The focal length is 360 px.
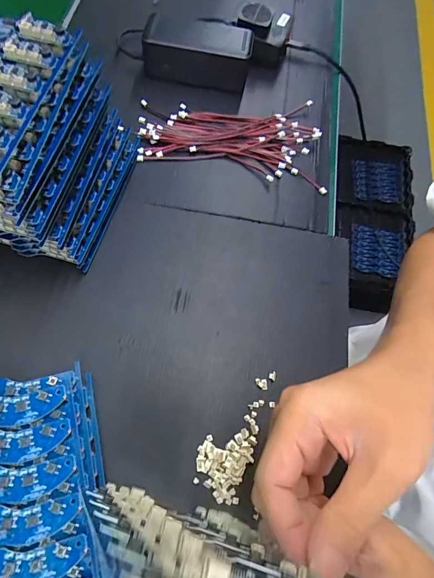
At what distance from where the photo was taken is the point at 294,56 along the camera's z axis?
49.0 cm

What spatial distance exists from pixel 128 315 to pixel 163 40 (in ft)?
1.048

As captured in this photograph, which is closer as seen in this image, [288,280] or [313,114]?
[288,280]

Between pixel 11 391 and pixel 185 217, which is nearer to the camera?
pixel 11 391

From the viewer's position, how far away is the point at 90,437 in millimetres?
276

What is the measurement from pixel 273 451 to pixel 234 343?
0.160 metres

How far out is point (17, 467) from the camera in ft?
0.825

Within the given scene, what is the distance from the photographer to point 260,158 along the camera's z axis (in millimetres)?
419

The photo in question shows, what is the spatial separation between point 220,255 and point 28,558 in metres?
0.287

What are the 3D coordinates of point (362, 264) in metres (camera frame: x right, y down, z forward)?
(0.416, -0.070, 1.061)

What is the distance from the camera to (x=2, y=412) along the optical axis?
0.264 meters

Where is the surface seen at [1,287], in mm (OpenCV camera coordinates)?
(-203, -1, 329)

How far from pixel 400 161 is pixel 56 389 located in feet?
4.078

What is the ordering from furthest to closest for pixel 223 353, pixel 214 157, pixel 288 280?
pixel 214 157 > pixel 288 280 > pixel 223 353

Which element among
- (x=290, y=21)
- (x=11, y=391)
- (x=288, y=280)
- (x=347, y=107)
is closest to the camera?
(x=11, y=391)

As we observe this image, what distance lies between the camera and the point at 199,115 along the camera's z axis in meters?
0.431

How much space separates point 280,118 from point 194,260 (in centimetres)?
21.7

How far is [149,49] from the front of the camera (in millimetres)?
427

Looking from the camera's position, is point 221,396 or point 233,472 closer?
point 233,472

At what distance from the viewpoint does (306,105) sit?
45.5 cm

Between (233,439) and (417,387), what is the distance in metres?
0.163

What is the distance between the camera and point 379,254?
42.54 inches

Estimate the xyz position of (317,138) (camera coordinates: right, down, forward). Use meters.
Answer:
(0.116, -0.175, 0.432)
